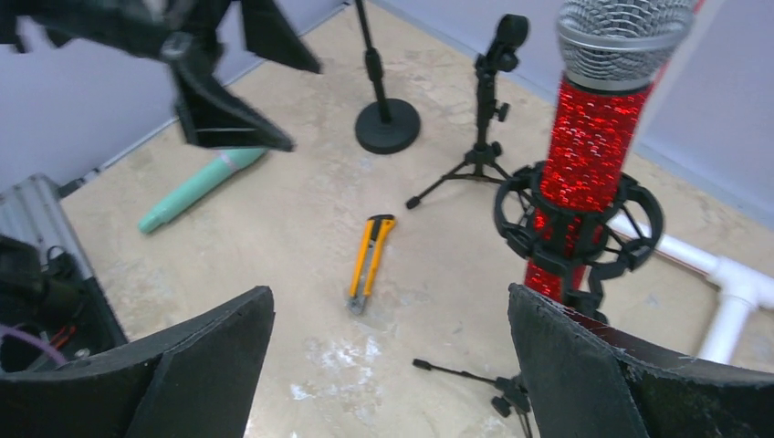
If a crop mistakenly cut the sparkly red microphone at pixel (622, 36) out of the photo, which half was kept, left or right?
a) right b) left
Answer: b) left
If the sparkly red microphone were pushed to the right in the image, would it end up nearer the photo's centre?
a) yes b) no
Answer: b) no
